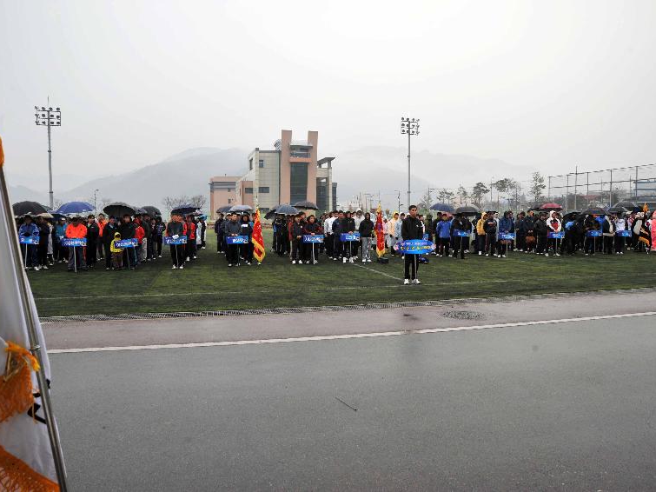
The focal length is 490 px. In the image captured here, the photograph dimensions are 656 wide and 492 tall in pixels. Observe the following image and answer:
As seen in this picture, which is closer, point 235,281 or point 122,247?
point 235,281

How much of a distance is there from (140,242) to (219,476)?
17.9 m

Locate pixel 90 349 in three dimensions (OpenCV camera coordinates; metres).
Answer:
(-3.47, 1.52, 7.26)

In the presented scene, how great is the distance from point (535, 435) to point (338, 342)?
3.64m

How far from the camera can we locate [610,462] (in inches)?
154

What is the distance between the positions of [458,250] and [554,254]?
485cm

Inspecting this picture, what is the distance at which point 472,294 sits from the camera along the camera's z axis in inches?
480

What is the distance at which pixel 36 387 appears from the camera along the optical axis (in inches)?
117

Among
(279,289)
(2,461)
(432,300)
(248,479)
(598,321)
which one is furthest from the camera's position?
(279,289)

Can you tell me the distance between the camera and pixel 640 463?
3.86 meters

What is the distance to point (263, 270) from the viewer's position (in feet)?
58.8

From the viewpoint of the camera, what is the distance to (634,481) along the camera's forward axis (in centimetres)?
360

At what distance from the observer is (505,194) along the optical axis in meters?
51.5

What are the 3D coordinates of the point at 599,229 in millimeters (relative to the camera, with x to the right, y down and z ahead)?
(13154, -819, 23829)

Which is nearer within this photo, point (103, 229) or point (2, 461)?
point (2, 461)

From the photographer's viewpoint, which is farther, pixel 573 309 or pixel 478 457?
pixel 573 309

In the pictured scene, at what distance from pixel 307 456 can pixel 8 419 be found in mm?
2164

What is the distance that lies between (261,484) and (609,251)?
25.2 m

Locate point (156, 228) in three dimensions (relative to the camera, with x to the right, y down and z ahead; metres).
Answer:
(-7.99, -0.83, 23.18)

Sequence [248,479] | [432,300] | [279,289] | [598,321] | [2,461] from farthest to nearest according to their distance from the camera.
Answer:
[279,289] → [432,300] → [598,321] → [248,479] → [2,461]

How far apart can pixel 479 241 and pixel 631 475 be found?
20.4m

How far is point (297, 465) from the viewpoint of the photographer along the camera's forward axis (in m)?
3.89

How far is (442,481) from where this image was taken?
363 centimetres
